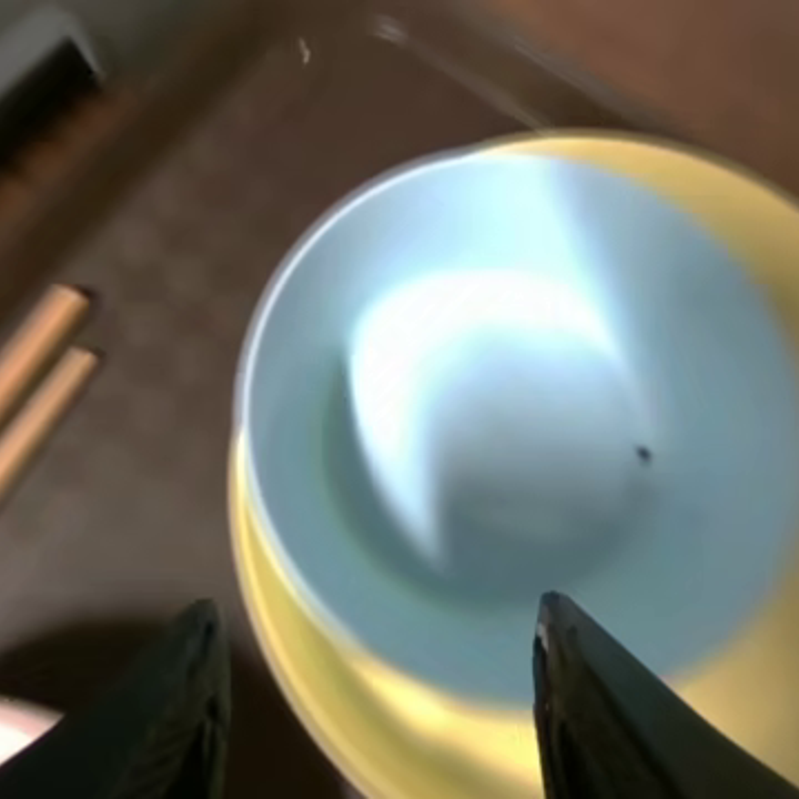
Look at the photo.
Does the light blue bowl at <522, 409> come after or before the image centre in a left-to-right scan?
After.
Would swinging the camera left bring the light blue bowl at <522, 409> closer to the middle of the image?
No.
